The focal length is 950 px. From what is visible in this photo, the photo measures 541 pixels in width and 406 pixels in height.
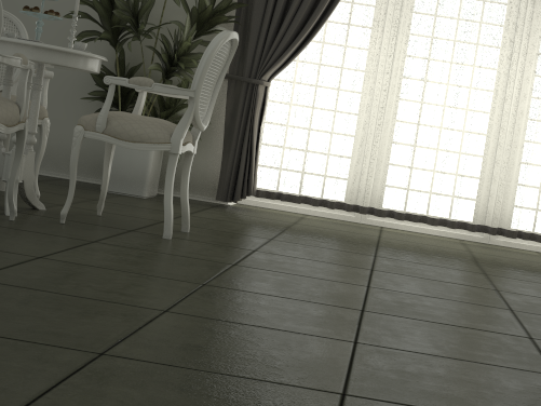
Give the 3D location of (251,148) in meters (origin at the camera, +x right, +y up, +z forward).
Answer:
(-0.14, 0.39, 6.86)

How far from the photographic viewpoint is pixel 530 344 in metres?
3.26

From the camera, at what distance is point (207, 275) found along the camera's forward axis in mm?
3750

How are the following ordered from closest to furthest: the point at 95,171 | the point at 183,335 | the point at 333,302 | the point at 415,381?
the point at 415,381 < the point at 183,335 < the point at 333,302 < the point at 95,171

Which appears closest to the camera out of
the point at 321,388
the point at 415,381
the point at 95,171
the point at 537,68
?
the point at 321,388

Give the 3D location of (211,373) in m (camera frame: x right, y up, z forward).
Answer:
(-0.14, -0.40, 2.31)

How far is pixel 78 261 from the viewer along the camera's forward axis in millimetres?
3642

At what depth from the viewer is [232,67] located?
699 cm

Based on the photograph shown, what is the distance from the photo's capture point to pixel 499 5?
683 cm

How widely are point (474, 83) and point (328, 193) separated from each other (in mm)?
1348

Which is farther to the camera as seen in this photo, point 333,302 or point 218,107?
point 218,107

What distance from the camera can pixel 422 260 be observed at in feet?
17.7

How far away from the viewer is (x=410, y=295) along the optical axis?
13.1 feet

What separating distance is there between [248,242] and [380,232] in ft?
6.49

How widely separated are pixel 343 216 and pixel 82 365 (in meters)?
5.23

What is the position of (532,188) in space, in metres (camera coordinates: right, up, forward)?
(1.92, 0.10, 6.84)

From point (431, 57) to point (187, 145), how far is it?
2.70 m

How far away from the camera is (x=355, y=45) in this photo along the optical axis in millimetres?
6978

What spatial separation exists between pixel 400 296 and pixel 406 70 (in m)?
3.29

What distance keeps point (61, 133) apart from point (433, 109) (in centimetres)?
281

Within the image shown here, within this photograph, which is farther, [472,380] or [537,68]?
[537,68]

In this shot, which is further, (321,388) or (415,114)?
(415,114)

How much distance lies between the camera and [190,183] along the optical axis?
23.8 feet
